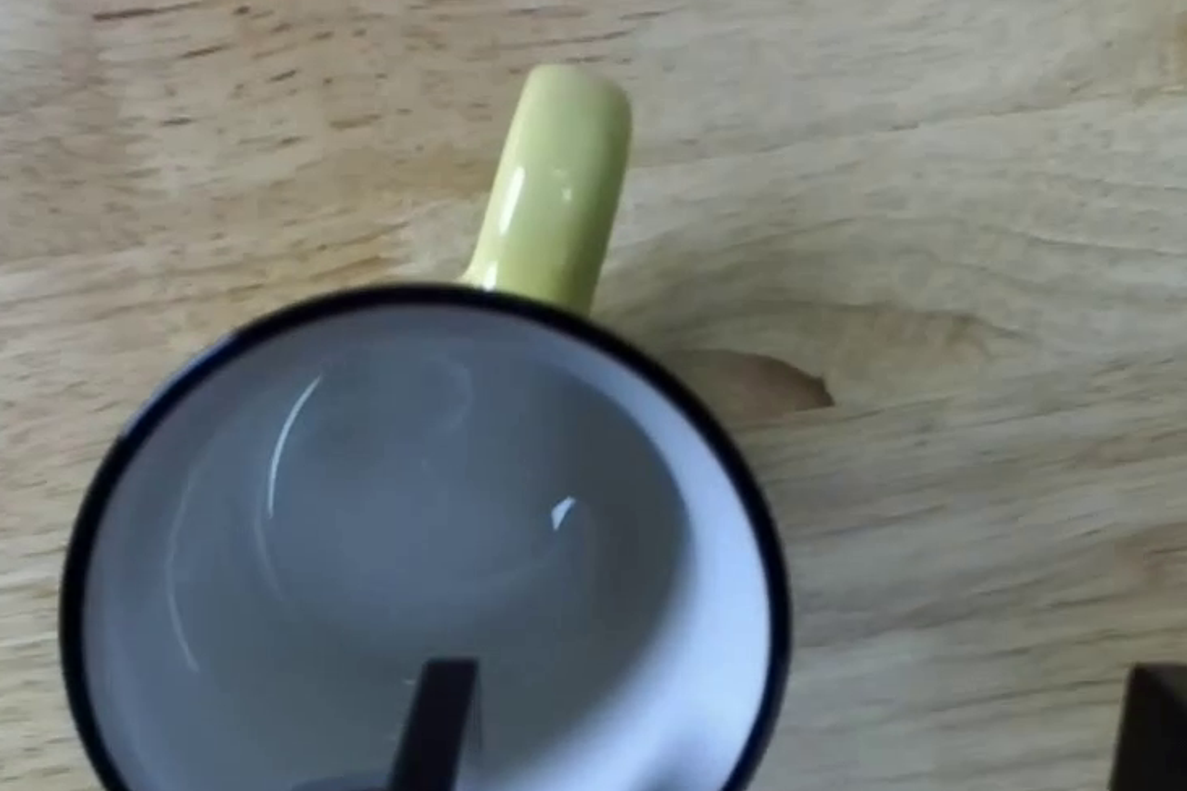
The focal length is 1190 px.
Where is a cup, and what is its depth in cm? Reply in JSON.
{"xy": [422, 480], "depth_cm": 23.1}
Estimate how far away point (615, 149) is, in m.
0.16
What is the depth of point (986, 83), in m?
0.23
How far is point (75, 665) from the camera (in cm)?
15.3
